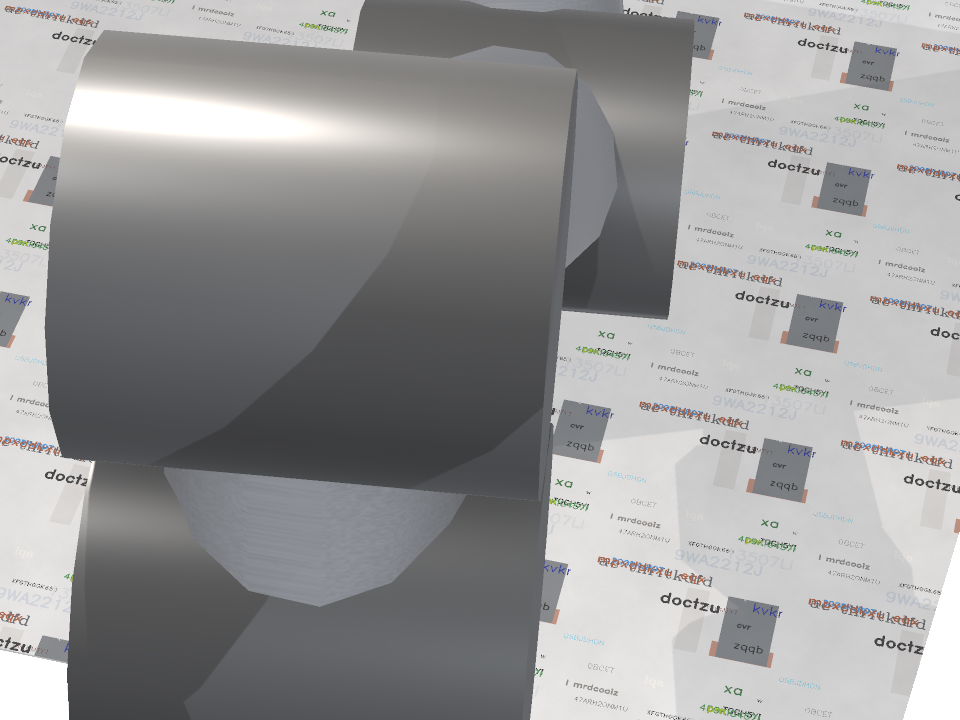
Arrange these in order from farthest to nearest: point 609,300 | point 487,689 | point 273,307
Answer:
point 609,300, point 487,689, point 273,307

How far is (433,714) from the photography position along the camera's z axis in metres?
0.695

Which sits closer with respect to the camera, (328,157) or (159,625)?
(328,157)

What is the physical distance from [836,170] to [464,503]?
64.73 inches

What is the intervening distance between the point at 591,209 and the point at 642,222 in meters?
0.071

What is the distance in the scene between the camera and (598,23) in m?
0.961

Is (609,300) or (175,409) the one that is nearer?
(175,409)

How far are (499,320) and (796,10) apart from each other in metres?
1.851

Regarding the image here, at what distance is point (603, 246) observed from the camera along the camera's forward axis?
0.942m

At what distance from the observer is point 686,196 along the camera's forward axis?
228.5cm

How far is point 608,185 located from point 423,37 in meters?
0.087

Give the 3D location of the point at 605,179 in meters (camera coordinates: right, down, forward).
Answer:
(0.039, -0.056, 0.904)

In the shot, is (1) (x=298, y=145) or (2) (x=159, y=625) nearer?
(1) (x=298, y=145)

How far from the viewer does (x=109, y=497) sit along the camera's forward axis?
70.0 cm

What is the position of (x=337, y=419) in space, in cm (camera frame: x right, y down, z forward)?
(-3.2, 1.3, 64.2)

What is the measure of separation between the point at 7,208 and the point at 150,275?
1.657 metres

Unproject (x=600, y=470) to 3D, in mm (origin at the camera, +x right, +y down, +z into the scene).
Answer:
(87, 80, 2093)

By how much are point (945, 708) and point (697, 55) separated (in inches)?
78.87

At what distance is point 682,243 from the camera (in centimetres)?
225.0

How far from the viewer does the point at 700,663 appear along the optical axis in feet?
6.491

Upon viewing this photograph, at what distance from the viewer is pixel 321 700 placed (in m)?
0.696

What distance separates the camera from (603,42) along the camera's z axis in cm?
94.9

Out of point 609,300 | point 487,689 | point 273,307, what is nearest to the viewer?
point 273,307
